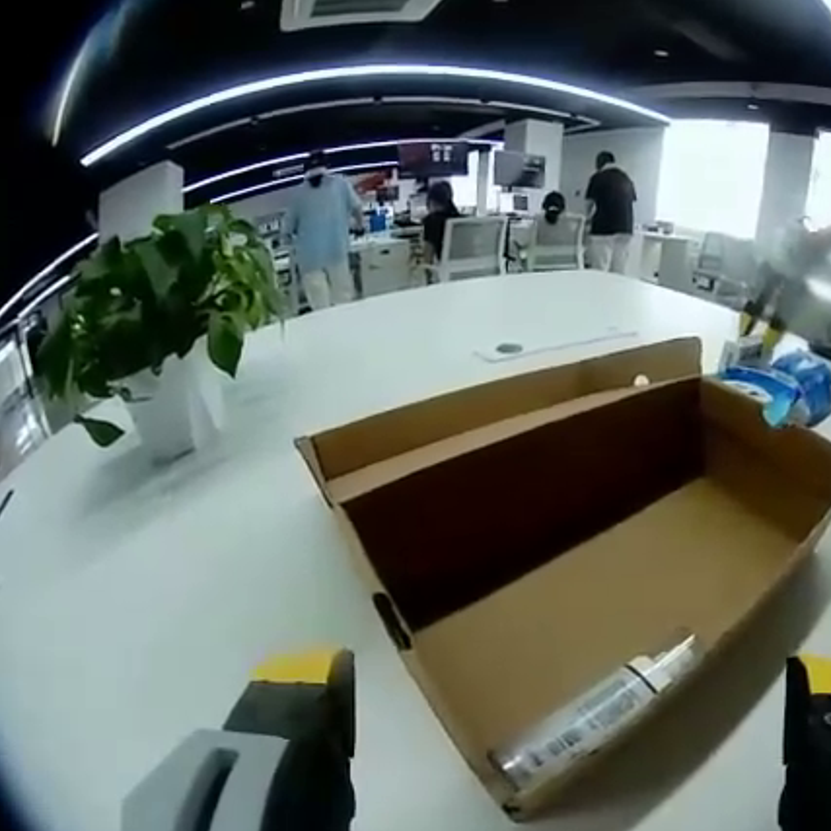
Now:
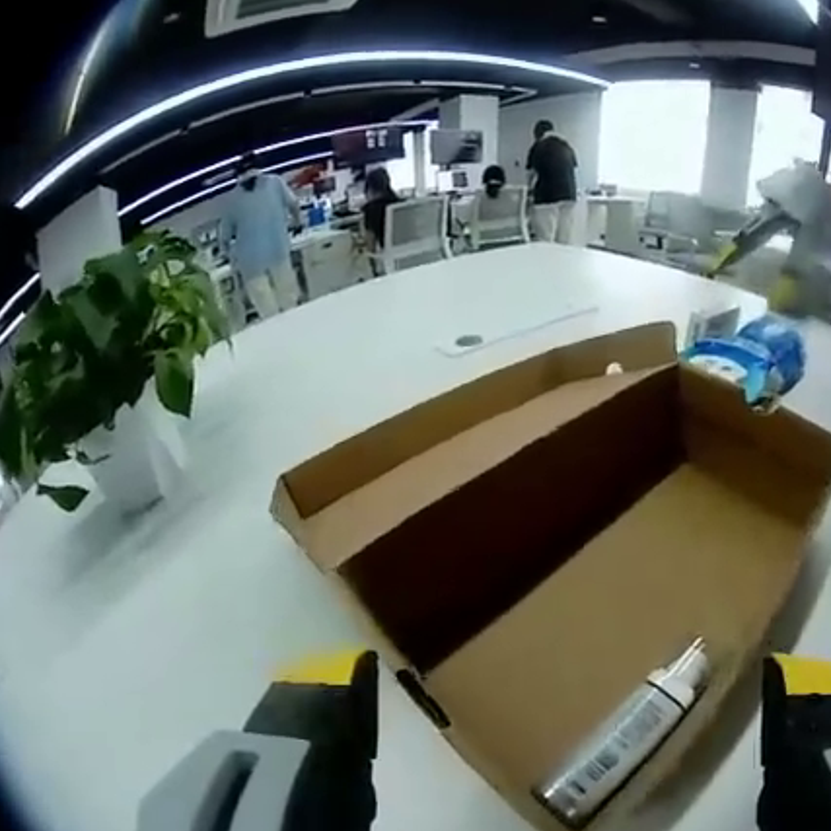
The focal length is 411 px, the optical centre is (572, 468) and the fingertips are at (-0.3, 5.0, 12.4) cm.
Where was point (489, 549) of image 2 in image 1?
[494, 523]
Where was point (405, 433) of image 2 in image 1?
[434, 416]
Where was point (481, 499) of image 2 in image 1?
[491, 469]
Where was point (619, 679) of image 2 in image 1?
[601, 662]
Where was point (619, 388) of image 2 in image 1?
[638, 391]
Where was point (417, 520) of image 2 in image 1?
[425, 476]
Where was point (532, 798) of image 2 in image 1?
[488, 762]
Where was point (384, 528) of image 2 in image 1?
[391, 478]
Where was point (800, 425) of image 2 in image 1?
[815, 442]
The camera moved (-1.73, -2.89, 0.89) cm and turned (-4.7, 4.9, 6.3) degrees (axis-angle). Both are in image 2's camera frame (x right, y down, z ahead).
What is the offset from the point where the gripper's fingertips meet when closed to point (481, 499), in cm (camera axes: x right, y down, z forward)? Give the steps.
Match in image 1: (491, 469)
Lens distortion: small
With the camera's turn undone = (491, 469) rotated by (4.7, -4.9, -6.3) degrees = (452, 446)
Shift in y = 446 - 499 = -53 px
Pixels from centre = 446 - 468 = -22 px
Depth = (focal length * move down - pixels from centre * move ahead) / shift = (411 * (-2.89) - (-22) * 0.89) / (-53) = (-1187.79 - (-19.58)) / (-53) = -1168.21 / (-53) = 22.0 cm
Right of the camera = (x - centre x) * depth / focal length = (481 - 572) * 22.0 / 411 = -4.9 cm
Down from the camera = (y - centre y) * depth / focal length = (499 - 468) * 22.0 / 411 = 1.7 cm
Offset = (right, down, depth) - fingertips = (-4.9, 1.7, 22.0) - (-0.3, 5.0, 12.4) = (-4.6, -3.3, 9.6) cm
Between the fingers? no
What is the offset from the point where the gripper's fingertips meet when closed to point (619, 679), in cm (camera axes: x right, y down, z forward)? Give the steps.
Match in image 1: (601, 662)
Lens distortion: too large to triangulate
Depth: about 21.0 cm
Right of the camera: about 2.7 cm
Down from the camera: about 12.0 cm
Offset = (right, down, depth) - fingertips = (2.7, 12.0, 21.0) - (-0.3, 5.0, 12.4) = (3.0, 7.0, 8.6) cm
Between the fingers? no
